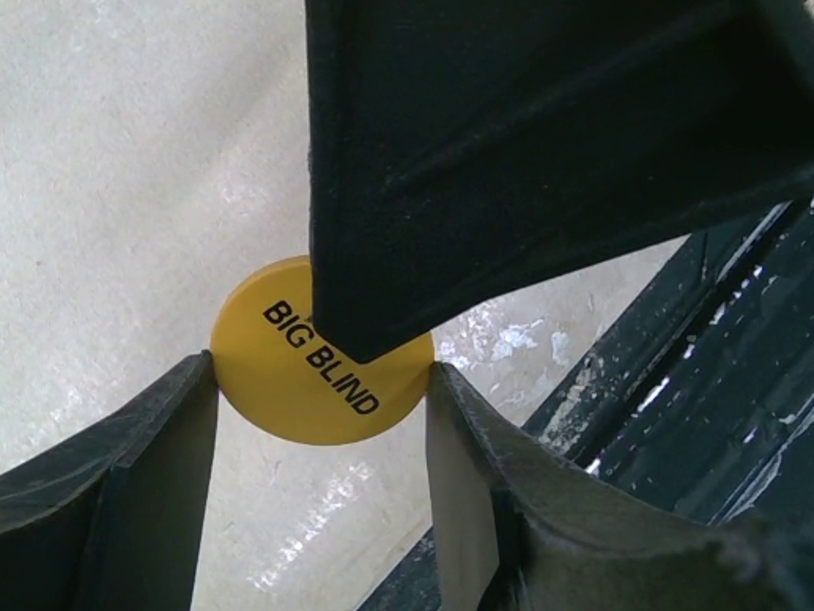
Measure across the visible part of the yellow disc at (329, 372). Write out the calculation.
Actual span ≈ 4.7 cm
Edge pixels: (224, 305), (402, 419)
Apparent span = sqrt((402 - 224)^2 + (419 - 305)^2) = 211 px
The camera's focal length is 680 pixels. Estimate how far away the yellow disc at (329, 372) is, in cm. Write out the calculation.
Distance = focal length * actual span / apparent span = 680 * 4.7 / 211 = 15.1 cm
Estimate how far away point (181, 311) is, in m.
0.26
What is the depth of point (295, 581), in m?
0.27
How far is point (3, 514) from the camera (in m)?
0.07
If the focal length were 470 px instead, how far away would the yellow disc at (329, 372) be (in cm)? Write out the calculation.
Distance = focal length * actual span / apparent span = 470 * 4.7 / 211 = 10.5 cm
